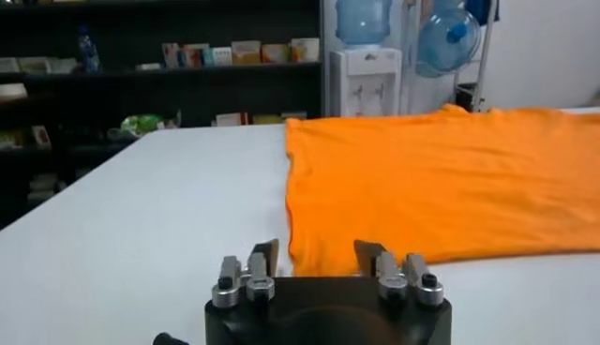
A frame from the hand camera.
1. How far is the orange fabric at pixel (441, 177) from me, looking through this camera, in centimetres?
36.8
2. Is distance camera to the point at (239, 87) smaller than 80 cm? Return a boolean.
false
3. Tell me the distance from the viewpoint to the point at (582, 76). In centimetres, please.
189.0
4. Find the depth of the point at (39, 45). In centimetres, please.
166.0
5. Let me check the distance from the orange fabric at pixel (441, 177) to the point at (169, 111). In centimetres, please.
178.3
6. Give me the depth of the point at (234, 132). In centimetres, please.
59.8
